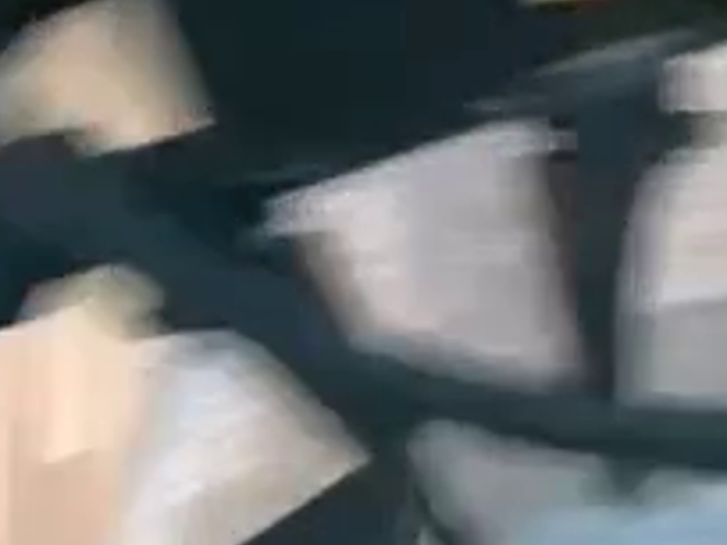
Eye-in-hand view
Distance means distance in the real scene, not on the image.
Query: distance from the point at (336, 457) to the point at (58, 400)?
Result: around 12.2 centimeters
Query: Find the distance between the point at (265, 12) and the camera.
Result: around 16.0 centimeters
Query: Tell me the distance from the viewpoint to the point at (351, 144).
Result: around 17.2 centimeters
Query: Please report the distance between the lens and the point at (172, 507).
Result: around 39.7 centimeters
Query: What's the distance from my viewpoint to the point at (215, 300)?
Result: around 21.3 centimeters
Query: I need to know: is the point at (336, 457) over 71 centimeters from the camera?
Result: no
